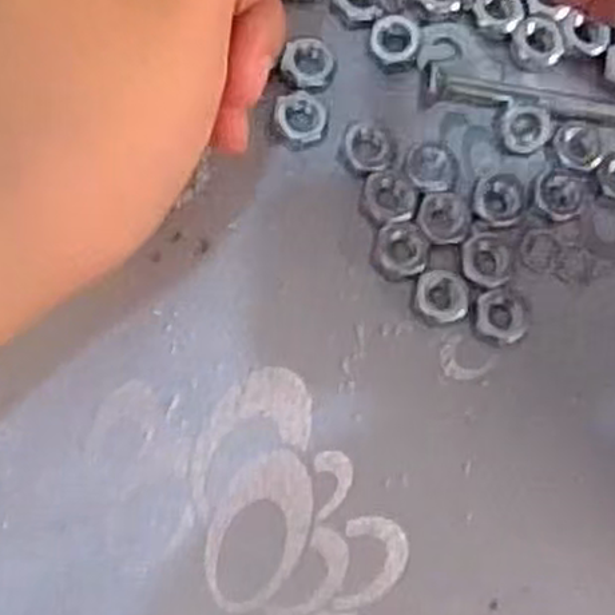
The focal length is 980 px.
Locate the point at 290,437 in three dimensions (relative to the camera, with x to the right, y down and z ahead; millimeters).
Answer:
(-4, 30, 226)

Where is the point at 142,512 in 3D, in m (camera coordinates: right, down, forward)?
(-0.037, 0.046, 0.217)

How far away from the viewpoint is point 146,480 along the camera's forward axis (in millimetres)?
218

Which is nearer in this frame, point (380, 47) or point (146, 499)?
point (146, 499)

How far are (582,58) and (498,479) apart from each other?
0.11m

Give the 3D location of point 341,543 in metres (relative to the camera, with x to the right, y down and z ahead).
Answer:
(0.008, 0.054, 0.222)

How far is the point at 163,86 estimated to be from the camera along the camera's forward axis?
0.453ft

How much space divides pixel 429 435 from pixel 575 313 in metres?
0.05

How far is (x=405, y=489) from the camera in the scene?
0.744 feet

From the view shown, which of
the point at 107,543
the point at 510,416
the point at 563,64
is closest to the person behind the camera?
the point at 107,543

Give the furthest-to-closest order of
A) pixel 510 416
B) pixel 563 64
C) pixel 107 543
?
pixel 563 64, pixel 510 416, pixel 107 543

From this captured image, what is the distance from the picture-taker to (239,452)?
223mm

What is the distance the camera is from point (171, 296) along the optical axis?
22.9 cm

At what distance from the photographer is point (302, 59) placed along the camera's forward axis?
0.806ft

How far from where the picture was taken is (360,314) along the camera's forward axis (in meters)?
0.23

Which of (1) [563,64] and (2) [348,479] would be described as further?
(1) [563,64]

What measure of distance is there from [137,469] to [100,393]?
0.063 feet

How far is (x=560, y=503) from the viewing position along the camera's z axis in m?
0.23

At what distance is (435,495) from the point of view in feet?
0.75

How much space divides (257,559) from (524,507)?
0.06 metres

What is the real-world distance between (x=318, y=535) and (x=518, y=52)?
0.13 metres

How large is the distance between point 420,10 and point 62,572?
6.42 inches
